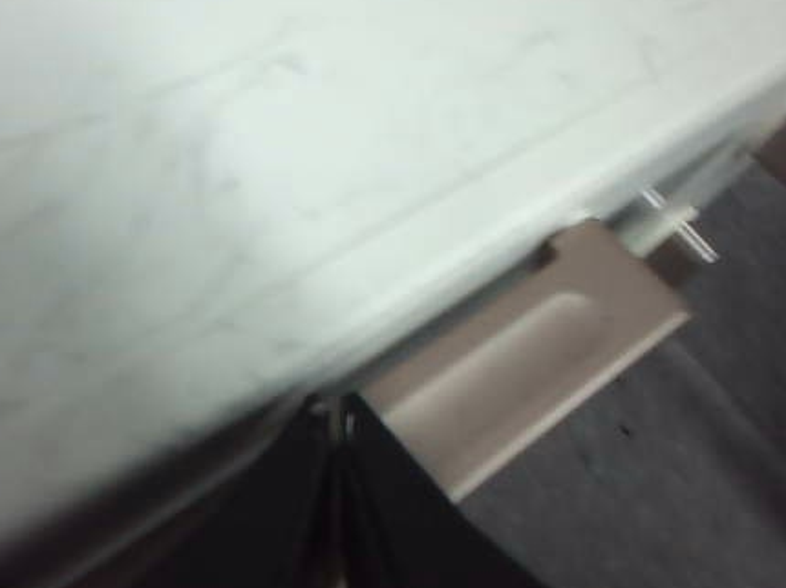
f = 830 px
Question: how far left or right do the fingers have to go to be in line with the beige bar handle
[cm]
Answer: right by 2.8

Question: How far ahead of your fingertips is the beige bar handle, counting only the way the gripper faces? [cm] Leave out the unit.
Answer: 0.7

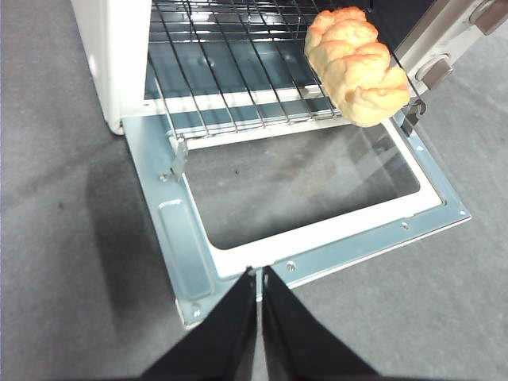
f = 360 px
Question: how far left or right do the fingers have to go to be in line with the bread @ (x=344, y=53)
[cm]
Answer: right by 7.0

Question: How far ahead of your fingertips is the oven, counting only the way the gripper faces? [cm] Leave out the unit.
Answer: 22.0

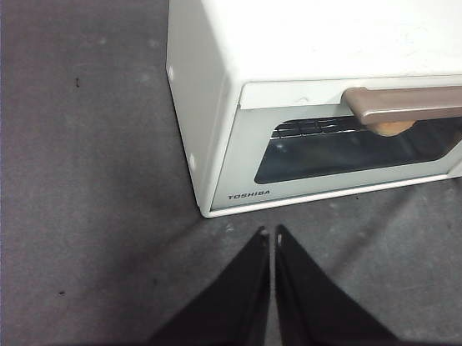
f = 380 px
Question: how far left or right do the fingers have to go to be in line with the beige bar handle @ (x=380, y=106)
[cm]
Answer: right by 7.2

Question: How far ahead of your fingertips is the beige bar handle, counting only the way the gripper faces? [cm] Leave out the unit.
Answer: 13.2

